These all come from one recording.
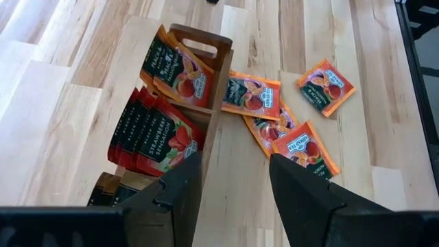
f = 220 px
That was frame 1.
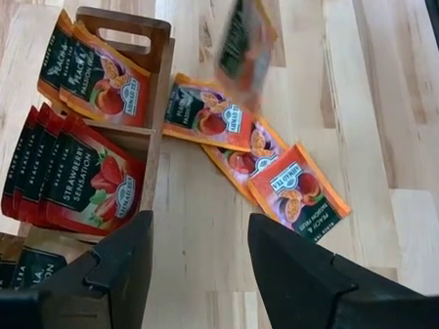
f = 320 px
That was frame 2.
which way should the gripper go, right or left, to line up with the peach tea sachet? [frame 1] Right.
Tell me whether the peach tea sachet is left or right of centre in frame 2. Right.
